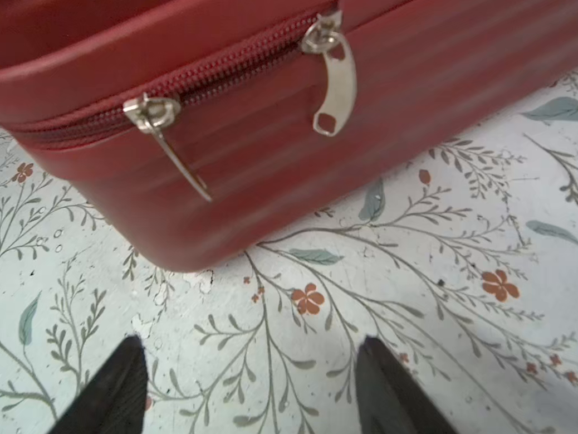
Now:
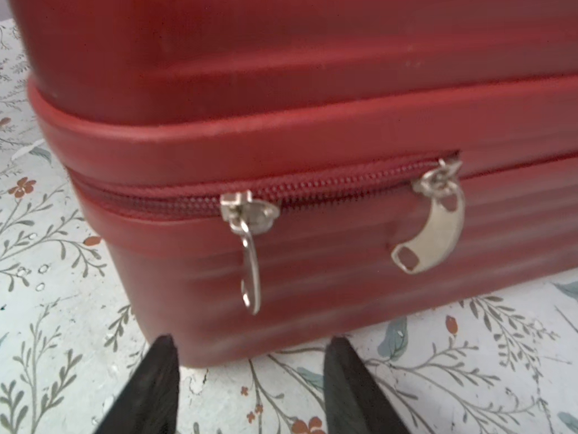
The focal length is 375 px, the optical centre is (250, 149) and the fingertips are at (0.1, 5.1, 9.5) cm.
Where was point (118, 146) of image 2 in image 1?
[16, 86]
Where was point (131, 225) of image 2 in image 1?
[69, 156]
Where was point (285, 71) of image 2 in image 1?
out of view
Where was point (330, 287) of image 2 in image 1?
[291, 165]
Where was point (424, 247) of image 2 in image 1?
[334, 105]
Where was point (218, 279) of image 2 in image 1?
[174, 182]
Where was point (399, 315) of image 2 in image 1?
[370, 178]
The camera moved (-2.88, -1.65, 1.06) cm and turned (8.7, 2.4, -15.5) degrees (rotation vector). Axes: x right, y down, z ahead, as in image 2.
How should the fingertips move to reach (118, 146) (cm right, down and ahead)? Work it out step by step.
Same point in image 1: (16, 86)
Lens distortion: small
With the camera's turn undone = (16, 86) rotated by (-8.7, -2.4, 15.5) degrees = (18, 80)
Disparity in x = 18 - 118 = -100 px
Pixels from centre = 18 - 250 = -232 px
Depth = (focal length × move right - pixels from centre × move ahead) / disparity = (375 × (-2.88) - (-232) × 1.06) / (-100) = (-1080 - (-245.92)) / (-100) = -834.08 / (-100) = 8.3 cm
Right of the camera = (x - centre x) × depth / focal length = (118 - 250) × 8.3 / 375 = -2.9 cm
Down from the camera = (y - centre y) × depth / focal length = (146 - 149) × 8.3 / 375 = -0.1 cm
From the fingertips = (right, down, depth) - fingertips = (-2.9, -0.1, 8.3) - (0.1, 5.1, 9.5) = (-3.0, -5.2, -1.2) cm
Would the fingertips close on that exact spot? no
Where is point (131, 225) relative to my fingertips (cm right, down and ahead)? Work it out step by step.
Same point in image 1: (69, 156)
Lens distortion: small
With the camera's turn undone = (69, 156) rotated by (-8.7, -2.4, 15.5) degrees = (46, 161)
Disparity in x = 46 - 131 = -85 px
Pixels from centre = 46 - 250 = -204 px
Depth = (focal length × move right - pixels from centre × move ahead) / disparity = (375 × (-2.88) - (-204) × 1.06) / (-85) = (-1080 - (-216.24)) / (-85) = -863.76 / (-85) = 10.2 cm
Right of the camera ≈ -3.2 cm
Down from the camera ≈ 1.9 cm
From the fingertips = (right, down, depth) - fingertips = (-3.2, 1.9, 10.2) - (0.1, 5.1, 9.5) = (-3.3, -3.2, 0.7) cm
Would the fingertips close on that exact spot? no
